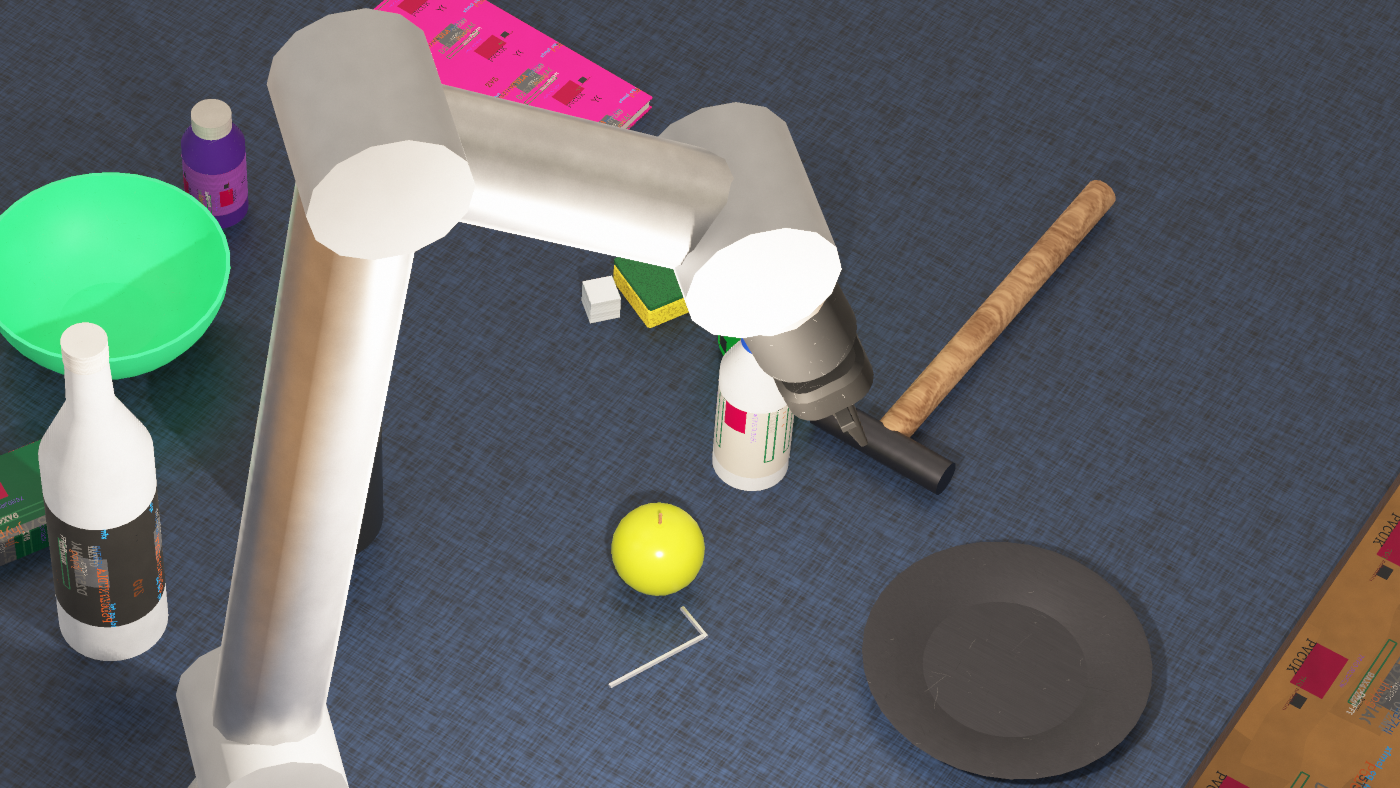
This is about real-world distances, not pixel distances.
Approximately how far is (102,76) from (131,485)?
58.5 centimetres

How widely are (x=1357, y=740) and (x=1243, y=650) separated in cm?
104.6

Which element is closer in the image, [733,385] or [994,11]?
[733,385]

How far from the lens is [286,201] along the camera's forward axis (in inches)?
119.54

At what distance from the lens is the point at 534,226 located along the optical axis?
220.2 cm

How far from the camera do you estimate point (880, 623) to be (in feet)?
9.163

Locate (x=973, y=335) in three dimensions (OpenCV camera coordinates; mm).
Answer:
(203, -43, 2953)

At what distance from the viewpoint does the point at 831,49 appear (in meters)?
3.169

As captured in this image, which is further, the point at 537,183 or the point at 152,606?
the point at 152,606

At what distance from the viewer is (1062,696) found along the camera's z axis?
9.104ft

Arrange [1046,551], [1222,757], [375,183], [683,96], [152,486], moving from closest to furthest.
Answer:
[375,183], [152,486], [1046,551], [683,96], [1222,757]

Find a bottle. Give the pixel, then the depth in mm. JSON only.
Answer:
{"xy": [750, 424], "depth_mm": 2823}

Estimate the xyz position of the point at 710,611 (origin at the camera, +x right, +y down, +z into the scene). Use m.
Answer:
(0.007, 0.154, 2.811)

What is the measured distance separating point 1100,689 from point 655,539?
0.328m

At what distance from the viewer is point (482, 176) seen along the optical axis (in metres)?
2.161

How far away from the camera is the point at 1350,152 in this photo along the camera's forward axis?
123.07 inches

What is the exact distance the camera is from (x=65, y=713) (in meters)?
2.728

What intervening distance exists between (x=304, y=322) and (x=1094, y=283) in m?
0.954
